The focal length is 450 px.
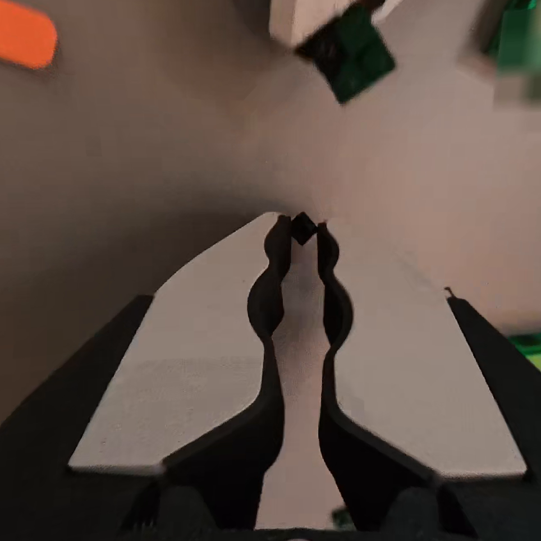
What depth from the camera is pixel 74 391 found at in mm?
77

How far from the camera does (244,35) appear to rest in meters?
0.142

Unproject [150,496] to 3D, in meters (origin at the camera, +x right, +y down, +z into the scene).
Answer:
(-0.016, 0.030, 0.063)

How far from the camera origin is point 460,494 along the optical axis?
6.0 centimetres

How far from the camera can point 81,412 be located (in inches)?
2.90

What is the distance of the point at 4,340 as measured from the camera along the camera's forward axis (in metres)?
0.164

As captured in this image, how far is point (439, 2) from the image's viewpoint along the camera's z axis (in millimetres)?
142

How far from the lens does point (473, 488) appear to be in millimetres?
61

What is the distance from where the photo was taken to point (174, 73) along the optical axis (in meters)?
0.144

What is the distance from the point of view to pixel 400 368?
7.8 cm
